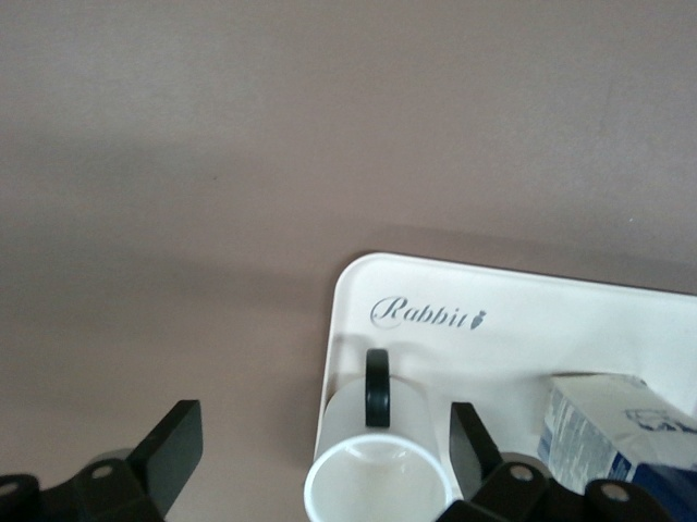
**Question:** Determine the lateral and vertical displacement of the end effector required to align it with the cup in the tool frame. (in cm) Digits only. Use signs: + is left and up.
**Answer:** (-3.1, -13.2)

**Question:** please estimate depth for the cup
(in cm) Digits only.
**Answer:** 36.3

